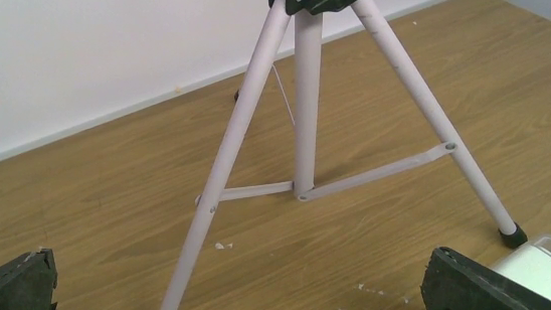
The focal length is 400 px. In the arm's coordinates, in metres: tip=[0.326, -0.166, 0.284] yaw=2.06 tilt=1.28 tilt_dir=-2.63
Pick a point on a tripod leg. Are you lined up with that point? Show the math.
Tripod leg: pixel (277, 22)
Going straight down, the gripper lands: below the image
Error right in the image ≈ 0.025 m
Error up in the image ≈ 0.172 m
Image right, in the arm's axes = (cos(yaw), sin(yaw)) = (cos(2.06), sin(2.06)) = (-0.470, 0.883)
Image up, in the arm's axes = (-sin(yaw), cos(yaw)) = (-0.883, -0.470)
Move = error right × image right + error up × image up = 0.025 × (-0.470, 0.883) + 0.172 × (-0.883, -0.470) = (-0.164, -0.059) m
Goal = tip + move = (0.326, -0.166) + (-0.164, -0.059) = (0.162, -0.225) m
Distance to move = √((-0.164)² + (-0.059)²) = 0.174 m
Lined up (within 0.02 m)? 0.174 ≥ 0.02, so no
